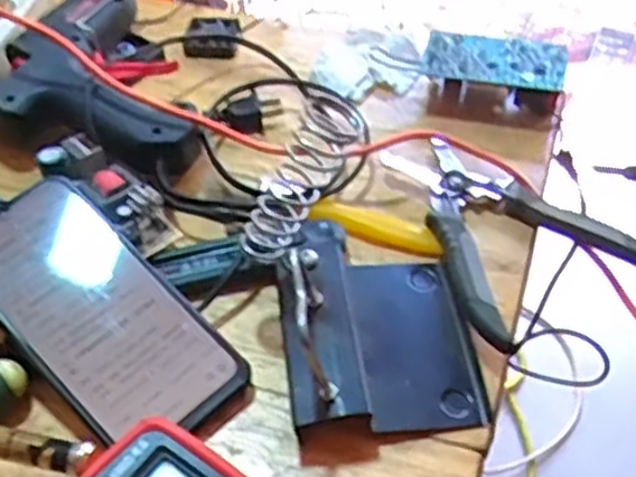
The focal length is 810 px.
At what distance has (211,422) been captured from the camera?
0.399 metres

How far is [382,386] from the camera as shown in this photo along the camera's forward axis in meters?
0.406

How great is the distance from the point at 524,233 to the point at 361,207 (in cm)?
10.0

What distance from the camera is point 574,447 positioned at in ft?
3.172

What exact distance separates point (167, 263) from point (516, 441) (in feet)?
2.246

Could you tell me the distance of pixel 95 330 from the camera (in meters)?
0.409

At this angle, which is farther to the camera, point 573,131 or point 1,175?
point 573,131

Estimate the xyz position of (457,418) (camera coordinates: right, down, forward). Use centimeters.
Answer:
(6.9, 8.9, 39.6)

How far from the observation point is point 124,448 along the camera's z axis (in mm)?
335

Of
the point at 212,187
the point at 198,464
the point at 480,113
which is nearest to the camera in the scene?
the point at 198,464

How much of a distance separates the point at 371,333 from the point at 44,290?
17.2cm

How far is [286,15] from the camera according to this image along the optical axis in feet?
5.263

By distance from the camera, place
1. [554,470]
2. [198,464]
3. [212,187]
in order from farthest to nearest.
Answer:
[554,470] > [212,187] > [198,464]

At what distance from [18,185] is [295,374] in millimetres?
243

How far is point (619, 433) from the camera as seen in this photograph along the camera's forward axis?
3.134ft

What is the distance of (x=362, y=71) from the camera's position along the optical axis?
0.586 m

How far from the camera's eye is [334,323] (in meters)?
0.414

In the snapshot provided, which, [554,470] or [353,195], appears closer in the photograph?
[353,195]

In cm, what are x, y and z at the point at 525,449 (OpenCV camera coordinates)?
(26.2, 26.6, 100.7)

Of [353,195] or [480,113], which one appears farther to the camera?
[480,113]

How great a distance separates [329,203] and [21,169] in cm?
20.3

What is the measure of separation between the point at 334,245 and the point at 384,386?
8.7 cm

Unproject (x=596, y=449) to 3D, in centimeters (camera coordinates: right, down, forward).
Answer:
(33.3, 25.3, 95.6)
